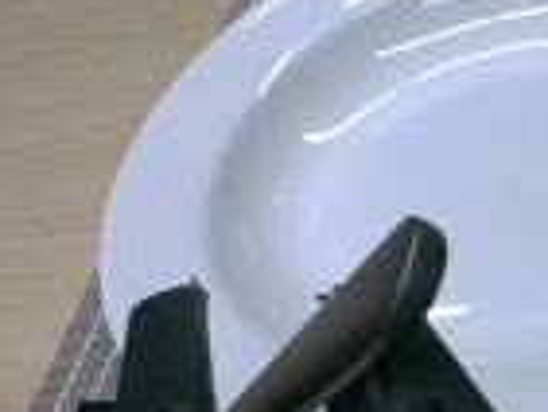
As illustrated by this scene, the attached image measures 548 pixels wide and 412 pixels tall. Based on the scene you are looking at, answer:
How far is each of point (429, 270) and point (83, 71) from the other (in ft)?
1.166

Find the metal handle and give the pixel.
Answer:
[336,343]

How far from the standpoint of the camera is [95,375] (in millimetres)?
261

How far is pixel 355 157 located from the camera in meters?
0.274

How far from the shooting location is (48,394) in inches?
10.37

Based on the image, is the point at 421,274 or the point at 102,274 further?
the point at 102,274

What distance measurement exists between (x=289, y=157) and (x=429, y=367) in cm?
19.2

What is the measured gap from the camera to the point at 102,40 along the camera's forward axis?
42.7 centimetres

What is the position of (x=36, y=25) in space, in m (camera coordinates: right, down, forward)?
(-0.135, -0.101, 0.478)

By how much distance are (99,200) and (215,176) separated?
0.088 m

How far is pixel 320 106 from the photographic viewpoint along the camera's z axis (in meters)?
0.283

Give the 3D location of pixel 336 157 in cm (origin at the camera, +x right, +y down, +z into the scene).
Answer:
(1.9, -1.5, 27.5)

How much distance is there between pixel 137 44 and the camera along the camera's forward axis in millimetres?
408

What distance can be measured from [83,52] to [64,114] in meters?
0.051

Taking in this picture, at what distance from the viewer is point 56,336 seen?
0.283 meters

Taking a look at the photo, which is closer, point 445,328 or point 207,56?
point 445,328

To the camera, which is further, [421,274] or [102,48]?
[102,48]

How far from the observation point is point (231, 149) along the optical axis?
0.267m
